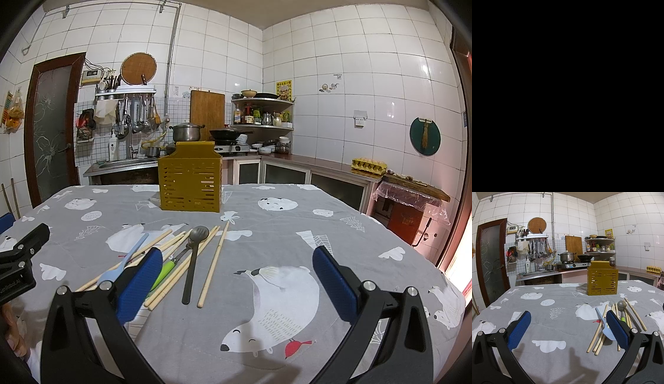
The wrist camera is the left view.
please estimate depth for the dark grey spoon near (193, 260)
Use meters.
It's roughly 0.252 meters from the lens.
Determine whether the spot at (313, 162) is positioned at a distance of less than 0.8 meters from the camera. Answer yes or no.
no
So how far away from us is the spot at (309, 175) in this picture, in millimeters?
The camera is 1346 millimeters from the spot at (309, 175).
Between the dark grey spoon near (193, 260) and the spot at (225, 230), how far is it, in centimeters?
My estimate is 10.7 centimeters.
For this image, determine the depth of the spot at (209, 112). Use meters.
I'd estimate 1.862 meters.
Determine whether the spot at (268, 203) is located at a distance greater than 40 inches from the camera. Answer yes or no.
no
